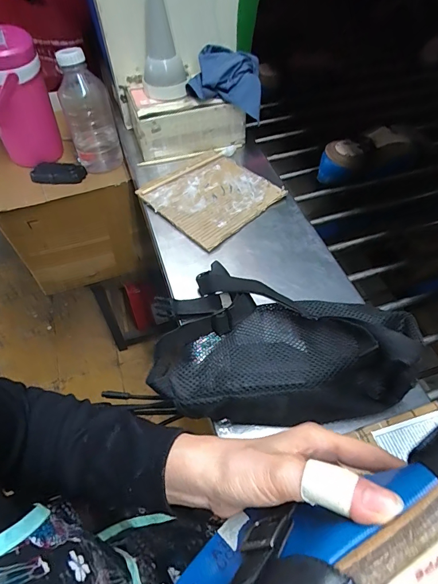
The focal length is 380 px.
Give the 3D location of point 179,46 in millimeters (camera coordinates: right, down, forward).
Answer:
(-77, -476, 729)

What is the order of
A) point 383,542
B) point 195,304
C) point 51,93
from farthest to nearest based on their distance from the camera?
point 51,93 → point 195,304 → point 383,542

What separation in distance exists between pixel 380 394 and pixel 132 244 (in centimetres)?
69.9

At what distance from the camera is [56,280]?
940 mm

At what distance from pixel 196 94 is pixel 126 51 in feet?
0.74

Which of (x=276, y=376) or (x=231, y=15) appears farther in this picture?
(x=231, y=15)

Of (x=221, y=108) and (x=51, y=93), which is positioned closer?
(x=221, y=108)

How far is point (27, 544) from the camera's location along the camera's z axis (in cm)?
18.5

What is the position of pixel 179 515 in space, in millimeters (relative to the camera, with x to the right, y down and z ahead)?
(-41, 229, 385)

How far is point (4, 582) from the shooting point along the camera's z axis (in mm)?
162

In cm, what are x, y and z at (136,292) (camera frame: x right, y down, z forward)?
(-24.8, 0.1, 113.1)

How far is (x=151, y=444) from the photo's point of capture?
260 millimetres

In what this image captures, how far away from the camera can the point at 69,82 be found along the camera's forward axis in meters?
0.70

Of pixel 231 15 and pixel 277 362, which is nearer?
pixel 277 362

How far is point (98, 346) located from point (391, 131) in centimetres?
115.3

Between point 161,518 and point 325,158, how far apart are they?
608mm

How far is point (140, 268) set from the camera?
1052 mm

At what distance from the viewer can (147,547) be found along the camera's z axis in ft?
1.17

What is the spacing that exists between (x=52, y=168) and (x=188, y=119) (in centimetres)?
31.7

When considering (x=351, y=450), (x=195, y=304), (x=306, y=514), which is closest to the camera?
(x=306, y=514)

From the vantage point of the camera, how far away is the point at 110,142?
2.613 ft

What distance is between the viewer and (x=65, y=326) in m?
1.45

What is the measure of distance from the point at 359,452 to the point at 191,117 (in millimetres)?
587
